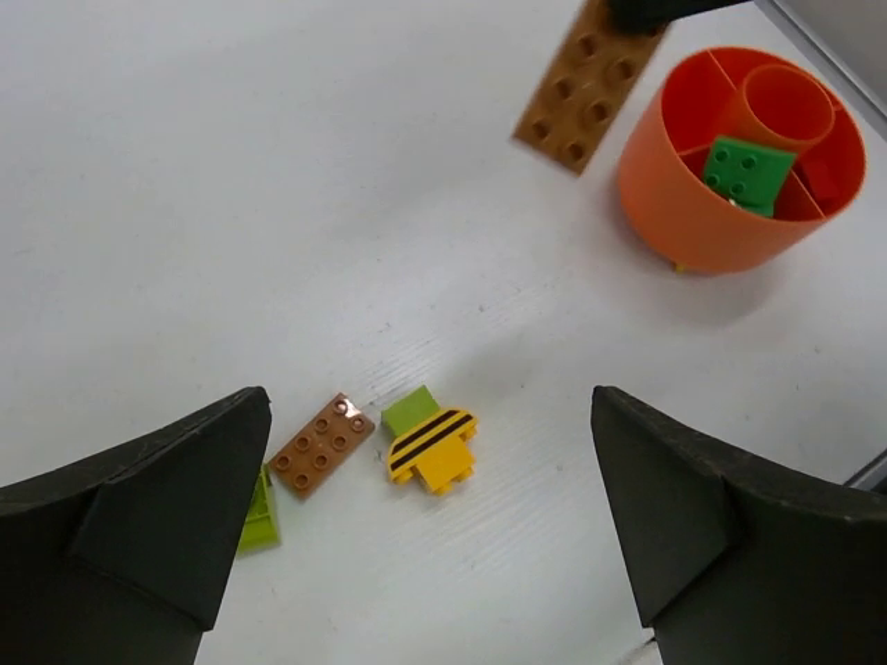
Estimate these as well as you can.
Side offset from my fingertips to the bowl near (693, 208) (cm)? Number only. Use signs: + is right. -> 16.9
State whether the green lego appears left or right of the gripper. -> right
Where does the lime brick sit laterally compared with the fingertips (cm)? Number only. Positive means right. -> -1.5
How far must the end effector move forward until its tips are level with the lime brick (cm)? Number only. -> 9.4
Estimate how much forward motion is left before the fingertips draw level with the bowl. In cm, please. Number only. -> 20.9
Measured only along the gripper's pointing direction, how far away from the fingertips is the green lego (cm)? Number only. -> 20.8
